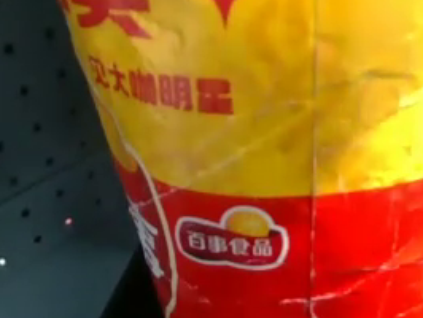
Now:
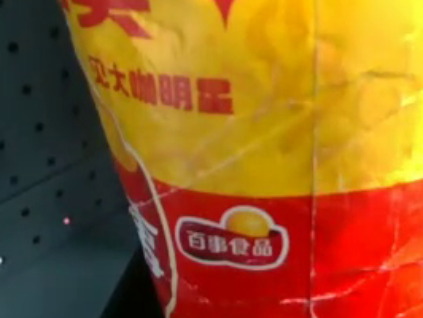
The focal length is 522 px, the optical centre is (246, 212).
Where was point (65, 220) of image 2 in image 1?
[67, 220]
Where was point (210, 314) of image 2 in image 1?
on the gripper
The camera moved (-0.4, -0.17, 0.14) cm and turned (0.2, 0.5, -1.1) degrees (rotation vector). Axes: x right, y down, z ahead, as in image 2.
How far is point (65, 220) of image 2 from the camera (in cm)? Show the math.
In image 1: (67, 220)
Lens distortion: small
Corrected for the turn = (67, 220) rotated by (-0.2, -0.5, 1.1) degrees = (62, 218)
Disparity in x = 62 - 65 = -3 px, too small to triangulate
Estimated depth ≈ 34.9 cm
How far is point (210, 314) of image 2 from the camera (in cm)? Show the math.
In image 1: it moves with the camera, so can't triangulate
Estimated depth ≈ 6.3 cm
